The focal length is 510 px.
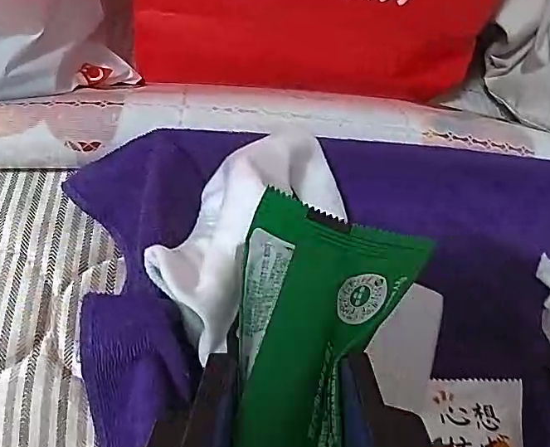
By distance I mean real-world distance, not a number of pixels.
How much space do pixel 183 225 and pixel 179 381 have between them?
7.4 centimetres

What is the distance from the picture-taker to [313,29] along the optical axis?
290 millimetres

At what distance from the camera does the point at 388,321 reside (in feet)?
0.568

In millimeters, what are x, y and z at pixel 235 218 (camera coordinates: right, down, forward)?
(-14, -2, 175)

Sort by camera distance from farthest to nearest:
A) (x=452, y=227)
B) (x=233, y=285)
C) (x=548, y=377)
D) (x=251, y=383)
(x=452, y=227) → (x=548, y=377) → (x=233, y=285) → (x=251, y=383)

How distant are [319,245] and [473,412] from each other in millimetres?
127

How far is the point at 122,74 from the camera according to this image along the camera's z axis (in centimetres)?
30.2

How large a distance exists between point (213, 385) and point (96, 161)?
155 millimetres

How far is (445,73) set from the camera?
327mm

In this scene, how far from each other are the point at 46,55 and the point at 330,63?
17.1 cm

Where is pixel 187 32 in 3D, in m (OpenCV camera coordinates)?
(-0.053, -0.115, 0.289)

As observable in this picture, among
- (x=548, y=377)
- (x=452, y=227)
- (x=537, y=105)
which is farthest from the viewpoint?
(x=537, y=105)

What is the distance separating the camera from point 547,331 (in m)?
0.238

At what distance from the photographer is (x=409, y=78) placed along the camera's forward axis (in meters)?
0.325

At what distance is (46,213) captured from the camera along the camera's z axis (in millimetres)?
241

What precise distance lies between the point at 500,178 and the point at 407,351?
6.01 inches

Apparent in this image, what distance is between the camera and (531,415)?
20.8 centimetres

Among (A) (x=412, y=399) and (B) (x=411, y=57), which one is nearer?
(A) (x=412, y=399)

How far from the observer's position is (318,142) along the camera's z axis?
23.4cm

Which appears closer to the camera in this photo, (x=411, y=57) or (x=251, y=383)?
(x=251, y=383)

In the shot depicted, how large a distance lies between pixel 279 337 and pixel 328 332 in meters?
0.014

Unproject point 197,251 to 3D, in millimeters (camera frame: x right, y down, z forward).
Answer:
(-27, 10, 178)
